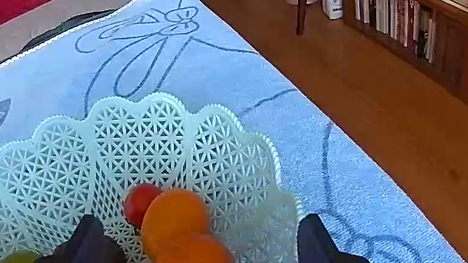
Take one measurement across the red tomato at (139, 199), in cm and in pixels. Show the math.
Real size ≈ 2.6 cm
Edges: (127, 220), (149, 183)
Apparent size = sqrt((149 - 127)^2 + (220 - 183)^2) = 43 px
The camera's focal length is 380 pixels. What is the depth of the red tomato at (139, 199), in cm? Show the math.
Depth = focal length * real size / apparent size = 380 * 2.6 / 43 = 23.0 cm
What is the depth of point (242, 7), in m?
2.25
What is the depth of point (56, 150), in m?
0.25
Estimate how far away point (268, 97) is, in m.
0.30
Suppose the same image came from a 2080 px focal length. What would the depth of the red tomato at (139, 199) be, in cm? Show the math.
Depth = focal length * real size / apparent size = 2080 * 2.6 / 43 = 125.8 cm
